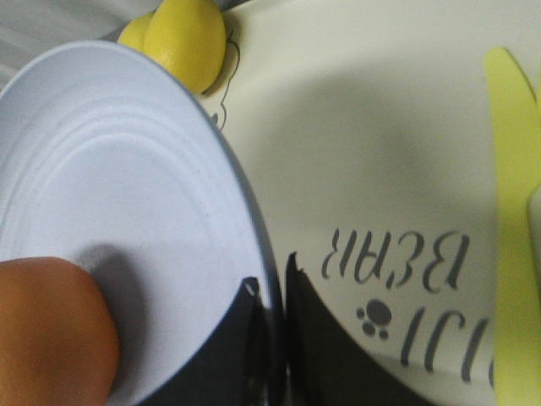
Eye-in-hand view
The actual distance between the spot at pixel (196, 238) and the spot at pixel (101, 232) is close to 5.5 cm.
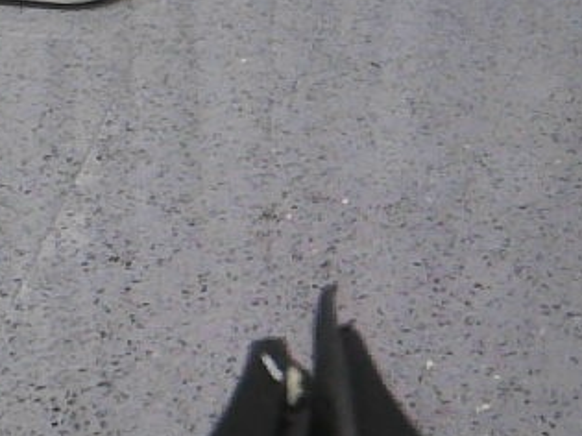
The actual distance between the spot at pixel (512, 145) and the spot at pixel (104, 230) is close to 18.5 cm.
